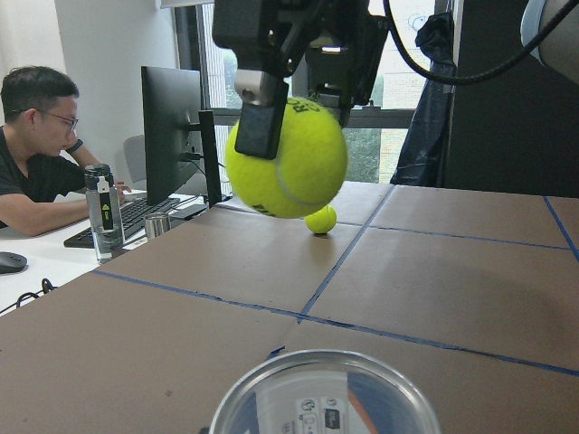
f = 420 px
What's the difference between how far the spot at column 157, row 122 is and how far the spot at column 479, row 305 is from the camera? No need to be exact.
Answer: About 37 centimeters.
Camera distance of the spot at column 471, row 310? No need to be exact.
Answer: Maybe 60 centimeters.
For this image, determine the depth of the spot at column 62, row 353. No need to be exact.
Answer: Somewhere near 52 centimeters.
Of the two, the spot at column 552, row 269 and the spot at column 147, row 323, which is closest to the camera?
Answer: That would be the spot at column 147, row 323.
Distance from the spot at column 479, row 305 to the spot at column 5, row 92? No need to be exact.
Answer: They're about 144 centimeters apart.
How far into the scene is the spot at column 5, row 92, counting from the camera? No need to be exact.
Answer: Close to 130 centimeters.
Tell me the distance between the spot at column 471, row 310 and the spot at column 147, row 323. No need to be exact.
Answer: Somewhere around 46 centimeters.
